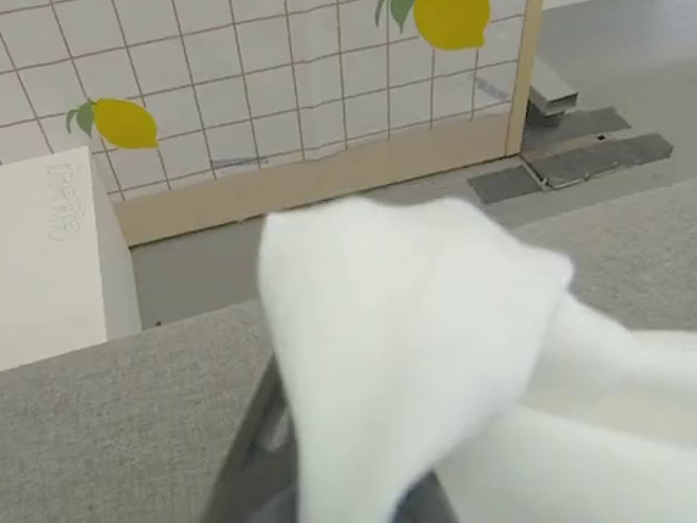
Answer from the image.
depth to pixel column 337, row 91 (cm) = 73
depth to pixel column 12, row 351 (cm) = 49
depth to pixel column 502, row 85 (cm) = 79
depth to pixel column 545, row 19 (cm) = 111
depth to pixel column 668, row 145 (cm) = 89
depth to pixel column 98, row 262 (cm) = 56
